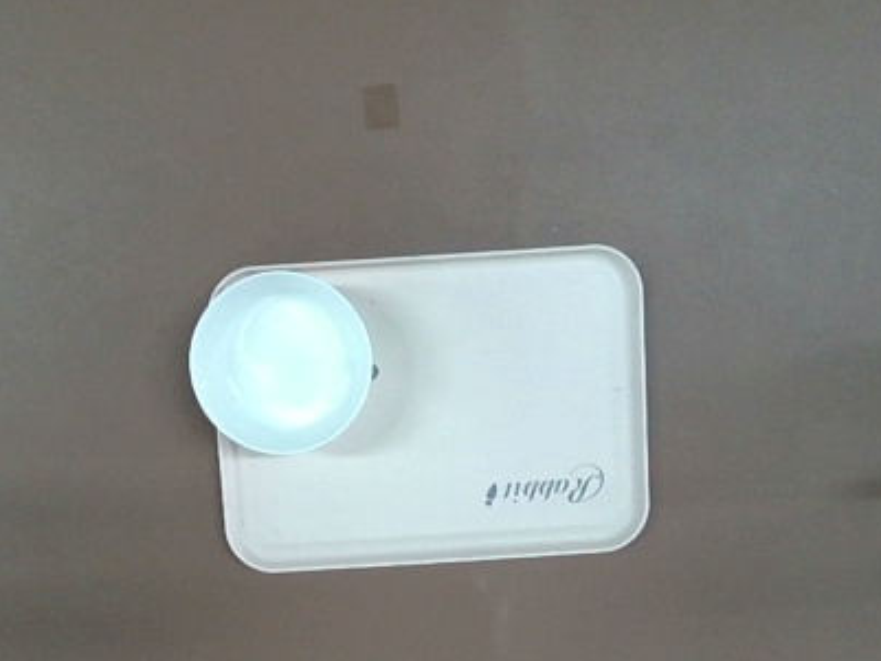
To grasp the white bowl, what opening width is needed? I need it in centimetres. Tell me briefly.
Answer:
Probably around 11.9cm.
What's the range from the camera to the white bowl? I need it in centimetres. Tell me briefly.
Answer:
The depth is 58.7cm.
